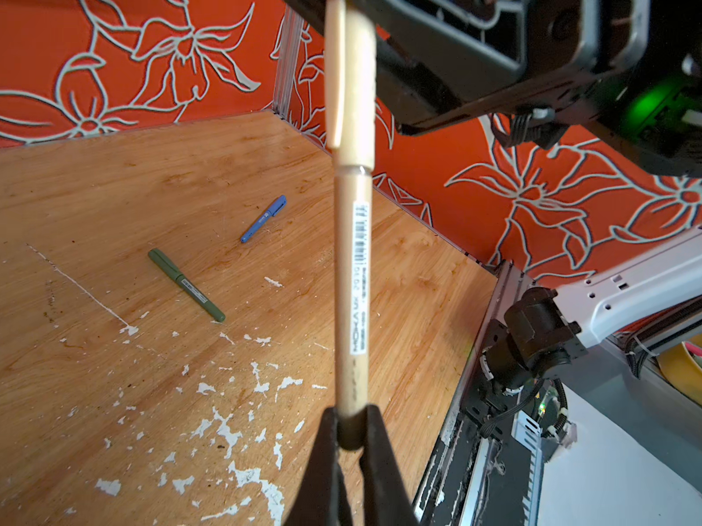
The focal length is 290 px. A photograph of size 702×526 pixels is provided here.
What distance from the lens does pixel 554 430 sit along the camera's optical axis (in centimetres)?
43.3

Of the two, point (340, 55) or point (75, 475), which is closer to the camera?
point (340, 55)

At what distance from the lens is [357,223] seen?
9.2 cm

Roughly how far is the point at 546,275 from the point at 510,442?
1.334 ft

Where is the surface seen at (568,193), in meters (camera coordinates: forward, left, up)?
(0.579, -0.431, 0.128)

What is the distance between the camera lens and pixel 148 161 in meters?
0.521

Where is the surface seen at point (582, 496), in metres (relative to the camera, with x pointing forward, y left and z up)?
(0.386, -0.296, -0.279)

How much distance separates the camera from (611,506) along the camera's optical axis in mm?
391

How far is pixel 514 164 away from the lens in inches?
23.90

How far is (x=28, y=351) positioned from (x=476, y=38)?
1.434 ft

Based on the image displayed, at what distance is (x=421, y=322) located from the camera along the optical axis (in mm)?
488

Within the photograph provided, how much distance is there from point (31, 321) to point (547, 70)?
0.467 m

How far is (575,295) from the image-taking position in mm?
356

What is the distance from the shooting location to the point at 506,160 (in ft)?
2.006

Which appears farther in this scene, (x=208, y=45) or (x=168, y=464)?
(x=208, y=45)

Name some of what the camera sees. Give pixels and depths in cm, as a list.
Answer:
- blue pen (264, 218): 51.2 cm
- tan pen cap (351, 91): 8.3 cm
- green pen (187, 284): 38.3 cm

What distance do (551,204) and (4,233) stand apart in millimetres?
871

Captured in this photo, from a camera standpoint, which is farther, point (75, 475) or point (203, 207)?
point (203, 207)
